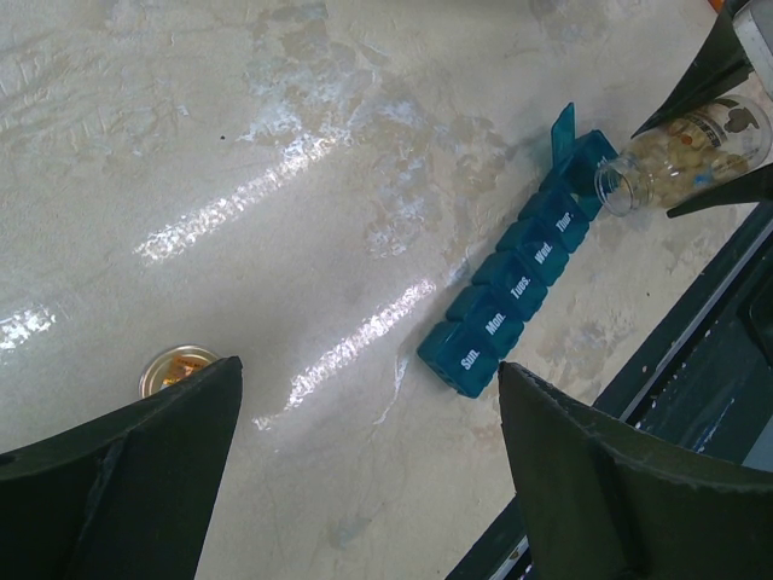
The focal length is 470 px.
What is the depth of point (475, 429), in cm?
29.1
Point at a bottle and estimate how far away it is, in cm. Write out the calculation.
Location: (715, 144)
Edge pixels: (667, 123), (699, 191)
Apparent size = √((699 - 667)² + (191 - 123)²) = 75 px
Physical size ≈ 4.5 cm
Distance = focal length · physical size / apparent size = 470 · 4.5 / 75 = 28.2 cm
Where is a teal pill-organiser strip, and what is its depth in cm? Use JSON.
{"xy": [465, 347], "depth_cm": 26.3}
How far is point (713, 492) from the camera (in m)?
0.050
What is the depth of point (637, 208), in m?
0.288
